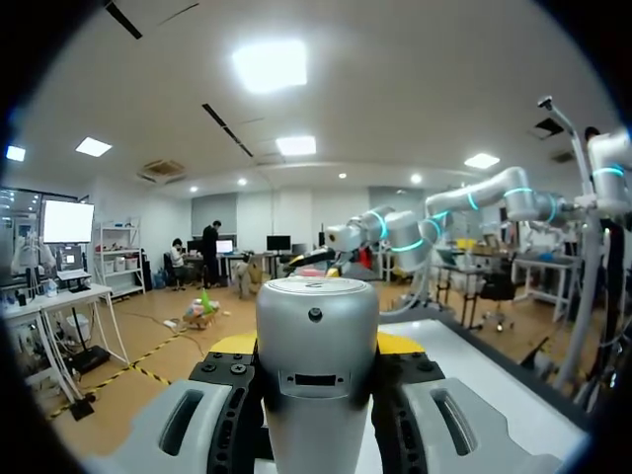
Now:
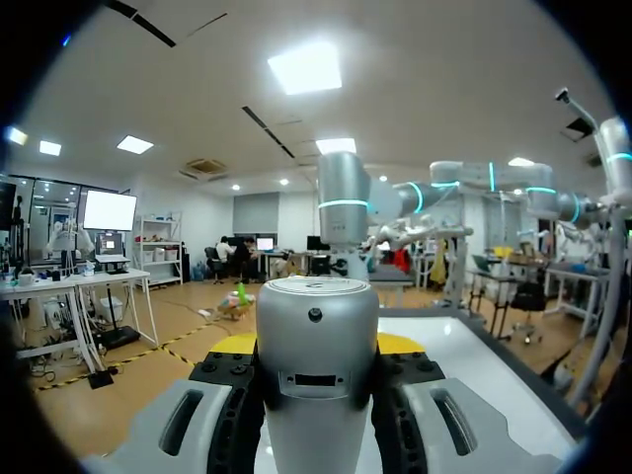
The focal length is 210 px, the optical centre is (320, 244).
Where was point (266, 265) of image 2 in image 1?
[226, 268]
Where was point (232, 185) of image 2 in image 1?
[190, 186]
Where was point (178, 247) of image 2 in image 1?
[138, 254]
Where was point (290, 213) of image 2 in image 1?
[249, 214]
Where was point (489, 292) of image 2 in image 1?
[454, 283]
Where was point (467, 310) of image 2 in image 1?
[436, 303]
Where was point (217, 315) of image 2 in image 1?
[183, 325]
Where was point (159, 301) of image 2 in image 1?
[124, 314]
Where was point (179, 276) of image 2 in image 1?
[141, 286]
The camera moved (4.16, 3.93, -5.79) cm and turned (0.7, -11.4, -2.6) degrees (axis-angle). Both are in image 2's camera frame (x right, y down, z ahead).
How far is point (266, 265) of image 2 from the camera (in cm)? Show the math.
Match in image 1: (226, 268)
Lens distortion: too large to triangulate
Depth ≈ 510.4 cm
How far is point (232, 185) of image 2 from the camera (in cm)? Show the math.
Match in image 1: (190, 186)
Lens distortion: too large to triangulate
Depth ≈ 475.5 cm
